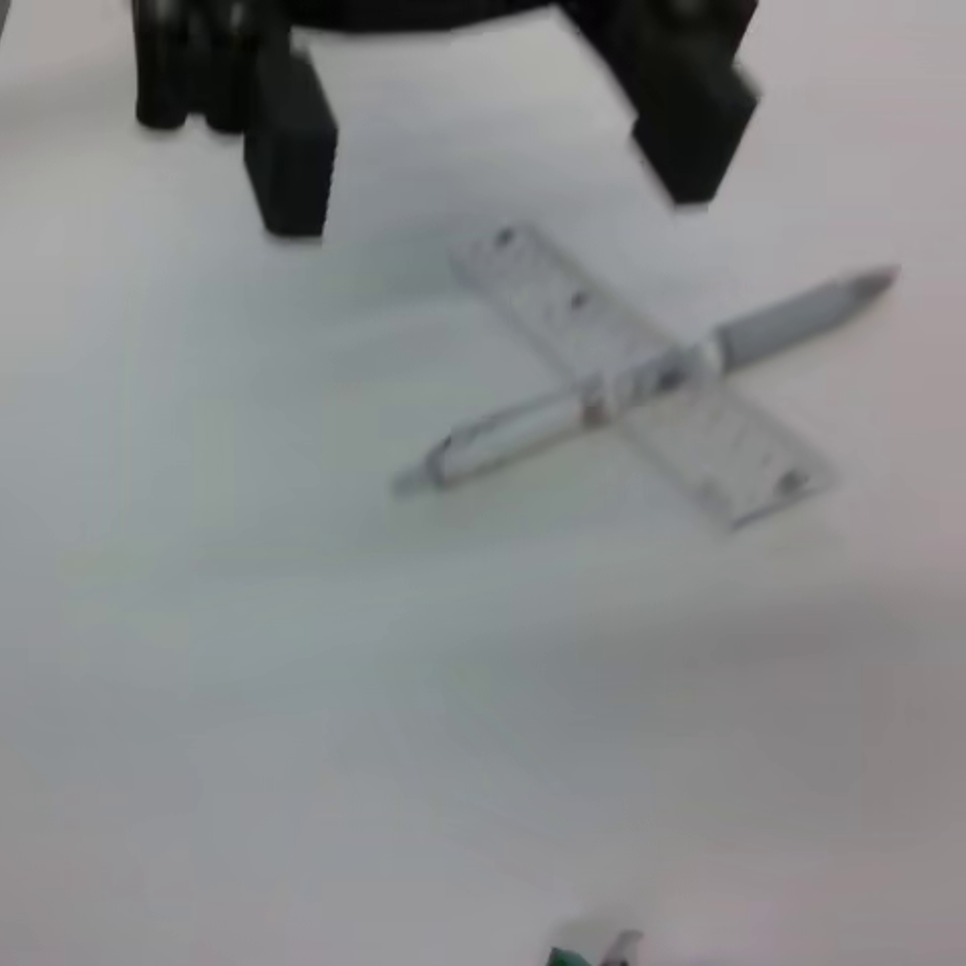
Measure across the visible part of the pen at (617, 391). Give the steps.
True size ≈ 14.5 cm
Edges: (399, 479), (892, 282)
Size in the image = √((892 - 399)² + (479 - 282)²) = 531 px
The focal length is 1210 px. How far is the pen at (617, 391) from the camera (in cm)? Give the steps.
Distance from the camera = focal length · true size / size in the image = 1210 · 14.5 / 531 = 33.0 cm
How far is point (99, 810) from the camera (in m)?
0.273
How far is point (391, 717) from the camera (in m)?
0.275
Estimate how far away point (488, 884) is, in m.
0.244
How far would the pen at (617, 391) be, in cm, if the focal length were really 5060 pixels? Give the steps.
Distance from the camera = focal length · true size / size in the image = 5060 · 14.5 / 531 = 138.2 cm
